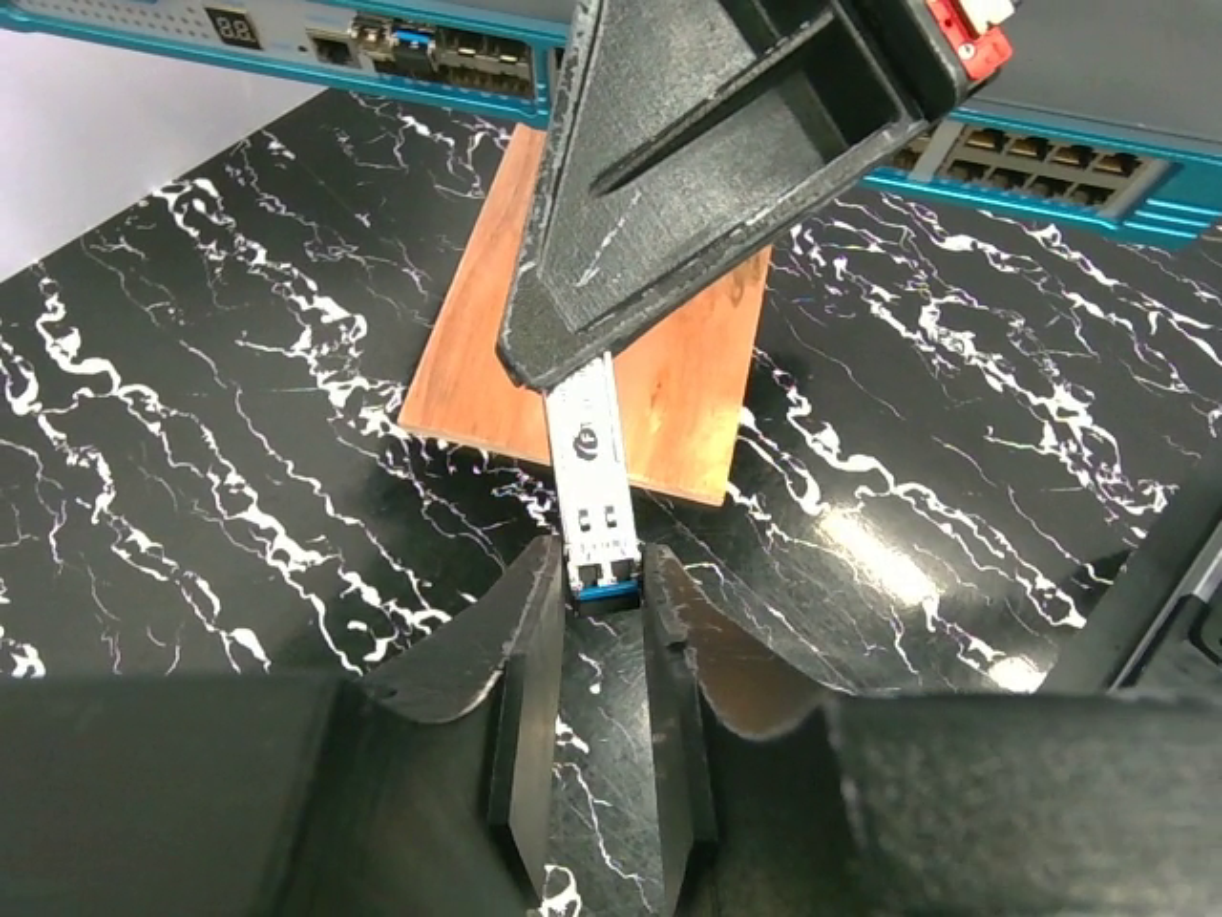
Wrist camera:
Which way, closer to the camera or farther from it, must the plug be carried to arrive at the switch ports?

farther

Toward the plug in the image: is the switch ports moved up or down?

down

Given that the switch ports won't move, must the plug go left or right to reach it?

right

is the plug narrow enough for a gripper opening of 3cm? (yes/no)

yes

